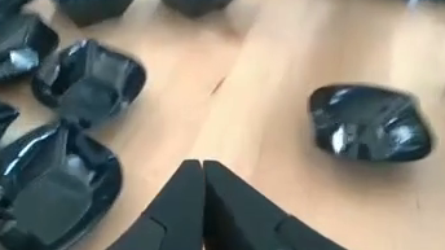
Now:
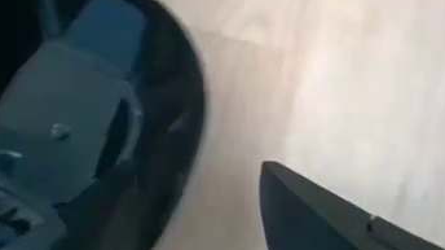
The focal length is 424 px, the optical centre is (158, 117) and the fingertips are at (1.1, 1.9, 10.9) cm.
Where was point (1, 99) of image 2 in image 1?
[23, 190]
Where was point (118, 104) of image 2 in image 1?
[82, 200]
